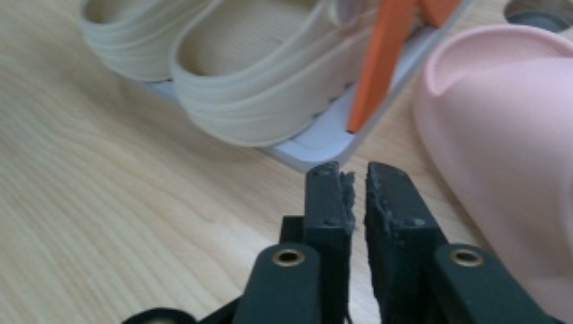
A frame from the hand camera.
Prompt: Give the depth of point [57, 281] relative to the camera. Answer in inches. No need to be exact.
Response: 9

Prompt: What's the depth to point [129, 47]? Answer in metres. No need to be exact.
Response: 0.28

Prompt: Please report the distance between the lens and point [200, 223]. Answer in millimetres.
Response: 238

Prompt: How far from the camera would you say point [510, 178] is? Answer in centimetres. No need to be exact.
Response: 16

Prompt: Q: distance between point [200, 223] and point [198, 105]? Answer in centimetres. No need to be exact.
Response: 7

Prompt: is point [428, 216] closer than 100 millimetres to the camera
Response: yes

